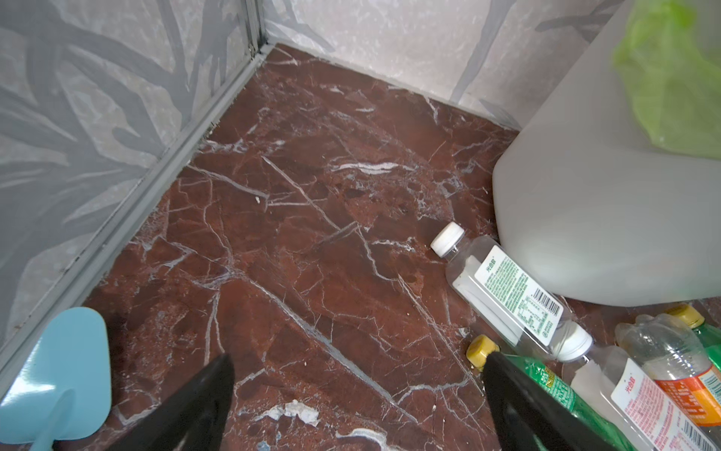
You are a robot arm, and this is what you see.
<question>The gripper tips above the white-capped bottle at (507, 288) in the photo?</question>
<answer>No.</answer>
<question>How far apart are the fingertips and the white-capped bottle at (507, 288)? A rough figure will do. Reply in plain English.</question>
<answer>Right now, the white-capped bottle at (507, 288) is 9 inches from the gripper tips.</answer>
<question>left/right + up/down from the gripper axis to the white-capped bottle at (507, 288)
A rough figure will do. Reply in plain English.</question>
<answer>The in-plane displacement from the gripper axis to the white-capped bottle at (507, 288) amounts to 6 inches to the right and 4 inches down.</answer>
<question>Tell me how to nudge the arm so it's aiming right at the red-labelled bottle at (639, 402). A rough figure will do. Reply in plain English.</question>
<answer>Along its own axes, the gripper should go toward the red-labelled bottle at (639, 402) by 10 inches to the right and 6 inches down.</answer>
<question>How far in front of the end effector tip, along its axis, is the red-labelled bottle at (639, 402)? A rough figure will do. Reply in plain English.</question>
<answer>The forward distance from the fingertips along the gripper's axis to the red-labelled bottle at (639, 402) is 3 inches.</answer>
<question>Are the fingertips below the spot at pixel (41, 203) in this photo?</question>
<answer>Yes.</answer>
